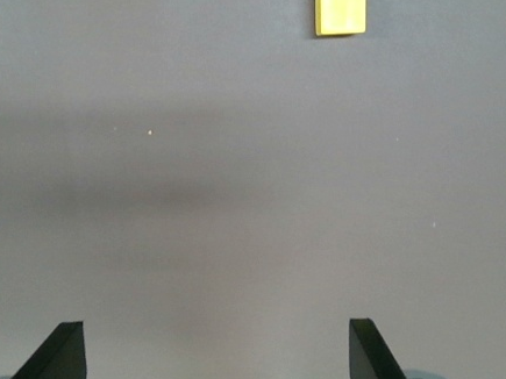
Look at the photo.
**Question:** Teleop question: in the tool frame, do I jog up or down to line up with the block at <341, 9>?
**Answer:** up

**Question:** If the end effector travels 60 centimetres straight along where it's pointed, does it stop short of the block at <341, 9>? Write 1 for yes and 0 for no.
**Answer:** 0

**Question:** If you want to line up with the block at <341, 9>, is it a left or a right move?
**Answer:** right

